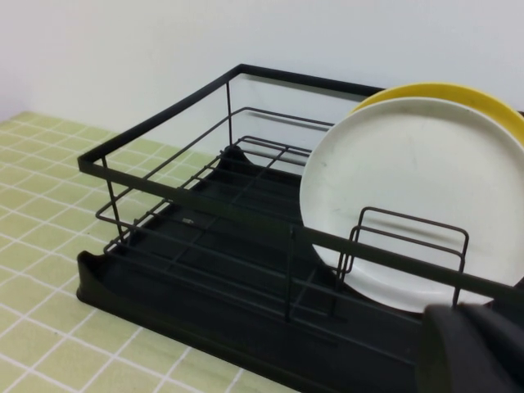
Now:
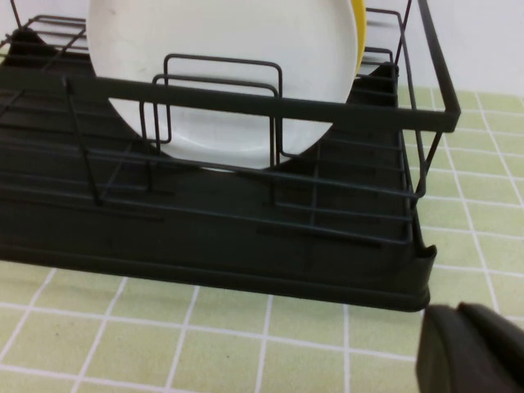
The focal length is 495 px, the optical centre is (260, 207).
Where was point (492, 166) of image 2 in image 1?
out of view
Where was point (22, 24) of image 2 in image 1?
[233, 142]
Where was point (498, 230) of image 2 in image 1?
out of view
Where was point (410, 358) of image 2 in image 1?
out of view
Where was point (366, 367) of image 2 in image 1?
out of view
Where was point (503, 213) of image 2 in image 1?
out of view
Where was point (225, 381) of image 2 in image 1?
out of view
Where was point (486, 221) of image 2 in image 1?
out of view
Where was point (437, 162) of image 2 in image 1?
out of view
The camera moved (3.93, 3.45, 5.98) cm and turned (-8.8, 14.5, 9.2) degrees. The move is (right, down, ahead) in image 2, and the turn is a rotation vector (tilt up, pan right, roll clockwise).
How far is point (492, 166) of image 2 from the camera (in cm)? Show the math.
Same point in image 1: out of view, so can't triangulate
Depth by eye ~ 46.2 cm
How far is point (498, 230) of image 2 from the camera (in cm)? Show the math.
Same point in image 1: out of view, so can't triangulate
Depth by eye ~ 39.2 cm
